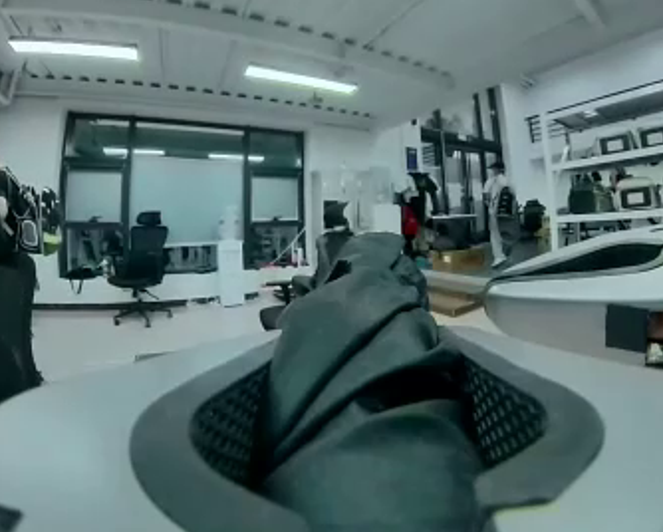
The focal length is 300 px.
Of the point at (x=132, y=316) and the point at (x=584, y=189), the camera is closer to the point at (x=584, y=189).
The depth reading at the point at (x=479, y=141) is 6.1 m.
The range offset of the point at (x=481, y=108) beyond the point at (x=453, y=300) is 2.7 m.
